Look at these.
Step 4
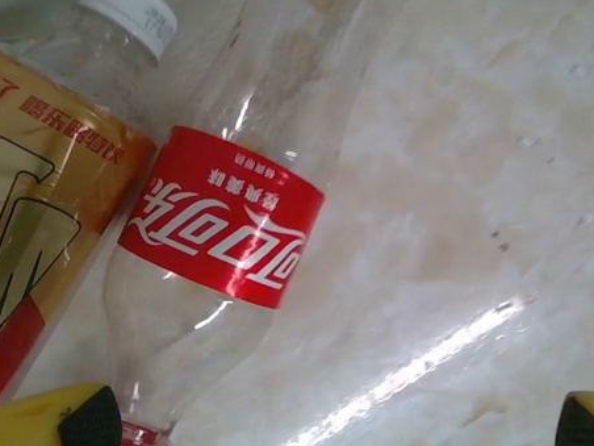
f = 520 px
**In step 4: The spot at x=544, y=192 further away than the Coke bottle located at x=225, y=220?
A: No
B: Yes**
B

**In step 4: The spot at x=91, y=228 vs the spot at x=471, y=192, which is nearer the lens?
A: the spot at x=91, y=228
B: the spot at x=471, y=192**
A

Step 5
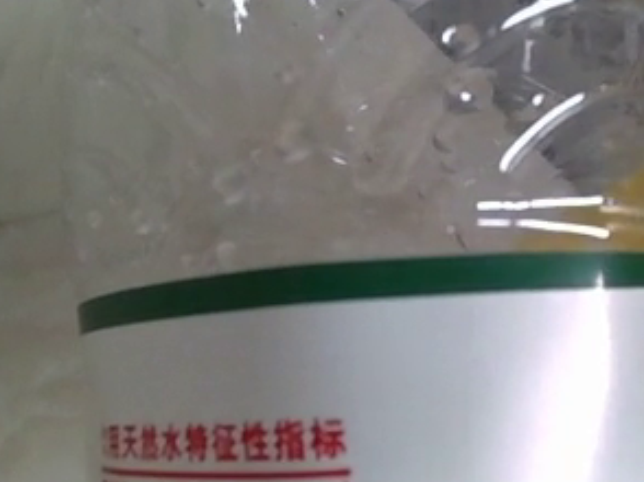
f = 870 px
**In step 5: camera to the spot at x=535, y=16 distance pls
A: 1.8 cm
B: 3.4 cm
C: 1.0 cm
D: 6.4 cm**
D

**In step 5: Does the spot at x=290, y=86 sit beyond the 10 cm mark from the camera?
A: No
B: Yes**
A

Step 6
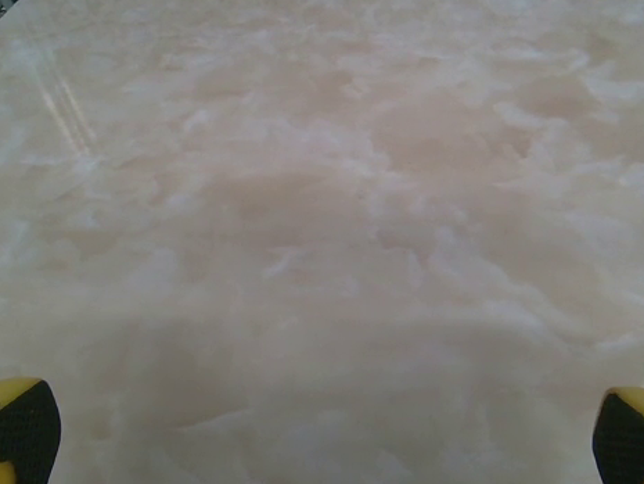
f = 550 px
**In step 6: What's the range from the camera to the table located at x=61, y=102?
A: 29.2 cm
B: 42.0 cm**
A

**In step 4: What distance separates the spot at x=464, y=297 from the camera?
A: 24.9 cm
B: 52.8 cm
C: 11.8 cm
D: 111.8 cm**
A

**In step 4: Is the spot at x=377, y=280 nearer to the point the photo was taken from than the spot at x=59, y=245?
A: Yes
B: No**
B

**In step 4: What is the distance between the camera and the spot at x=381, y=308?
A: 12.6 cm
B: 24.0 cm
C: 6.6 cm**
B

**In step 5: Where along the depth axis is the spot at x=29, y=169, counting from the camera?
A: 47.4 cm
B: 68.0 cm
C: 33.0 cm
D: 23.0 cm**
C

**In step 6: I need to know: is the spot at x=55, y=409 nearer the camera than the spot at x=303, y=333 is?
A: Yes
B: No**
A

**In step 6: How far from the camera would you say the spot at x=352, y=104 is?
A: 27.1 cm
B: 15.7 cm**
A

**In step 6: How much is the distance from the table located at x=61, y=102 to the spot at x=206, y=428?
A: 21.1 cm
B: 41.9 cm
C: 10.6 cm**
A

